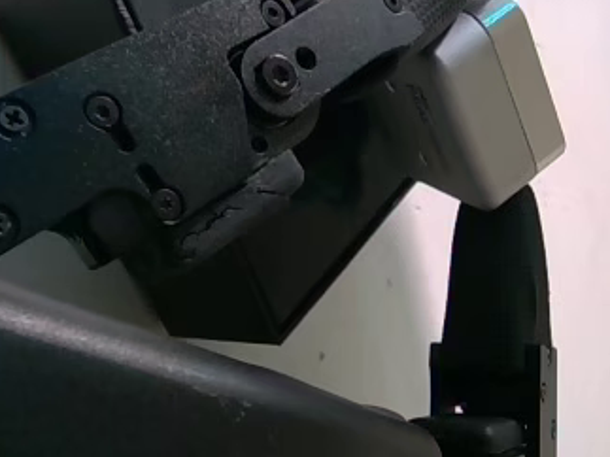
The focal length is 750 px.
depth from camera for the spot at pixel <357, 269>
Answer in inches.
10.2 inches

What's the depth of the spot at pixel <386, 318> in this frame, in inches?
10.8 inches

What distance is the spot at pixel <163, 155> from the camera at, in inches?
3.5 inches

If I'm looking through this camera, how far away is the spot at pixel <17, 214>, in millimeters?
79 millimeters

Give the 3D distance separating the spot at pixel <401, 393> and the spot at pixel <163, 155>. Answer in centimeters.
21.4 centimeters

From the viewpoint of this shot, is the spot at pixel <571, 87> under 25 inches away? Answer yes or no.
yes

